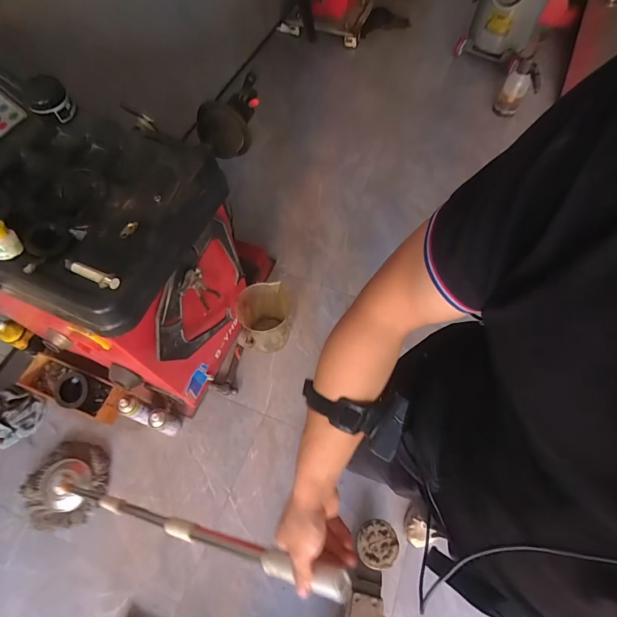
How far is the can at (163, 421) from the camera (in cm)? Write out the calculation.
Edge pixels: (149, 414), (179, 430)
Actual size ~ 11.6 cm
Size in the image = sqrt((179 - 149)**2 + (430 - 414)**2) = 34 px
Focal length ~ 360 px
Depth = focal length * actual size / size in the image = 360 * 11.6 / 34 = 122.8 cm
